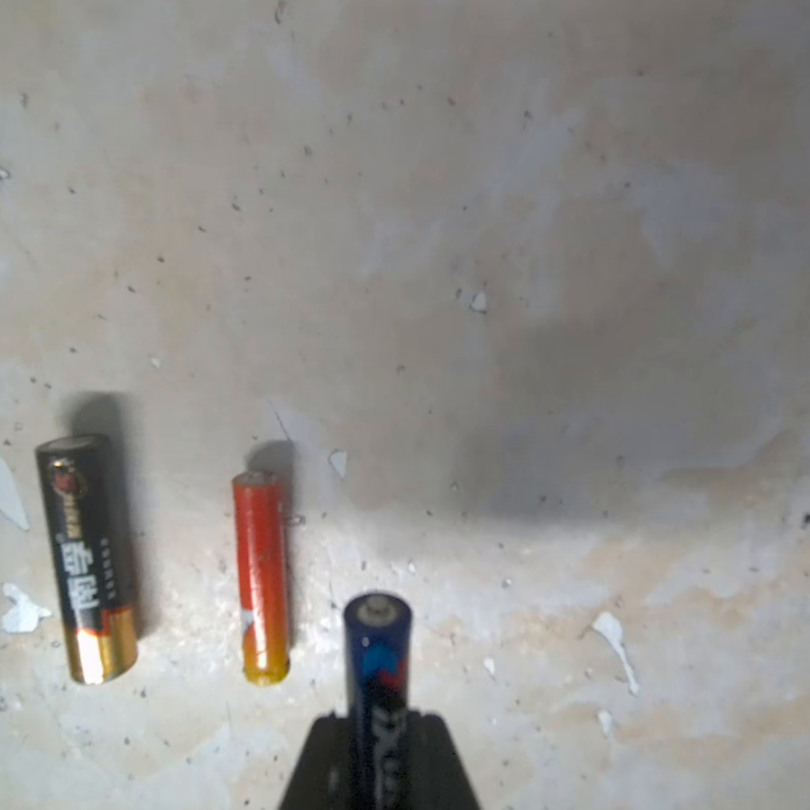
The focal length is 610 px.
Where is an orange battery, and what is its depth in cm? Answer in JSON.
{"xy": [263, 576], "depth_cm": 12.7}
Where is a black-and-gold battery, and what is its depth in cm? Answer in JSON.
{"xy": [87, 558], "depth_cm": 12.4}
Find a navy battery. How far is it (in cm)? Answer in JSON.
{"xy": [376, 653], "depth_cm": 8.4}
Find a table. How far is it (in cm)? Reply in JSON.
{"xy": [687, 346], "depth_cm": 12.4}
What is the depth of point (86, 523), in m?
0.123
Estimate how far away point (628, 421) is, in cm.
12.8
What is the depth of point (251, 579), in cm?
12.7
